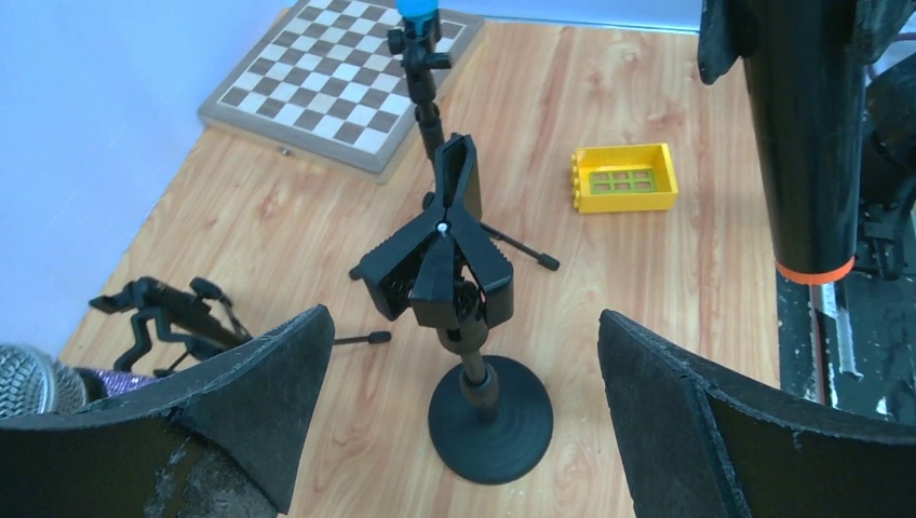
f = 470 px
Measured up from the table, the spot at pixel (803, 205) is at 258 mm.
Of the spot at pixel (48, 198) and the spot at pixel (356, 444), the spot at pixel (48, 198) is higher.
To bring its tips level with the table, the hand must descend 295 mm.
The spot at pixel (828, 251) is 233 mm above the table.
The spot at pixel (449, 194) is 293 mm above the table.
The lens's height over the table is 435 mm.
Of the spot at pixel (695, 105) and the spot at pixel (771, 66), the spot at pixel (771, 66) is higher.
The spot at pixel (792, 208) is 253 mm above the table.
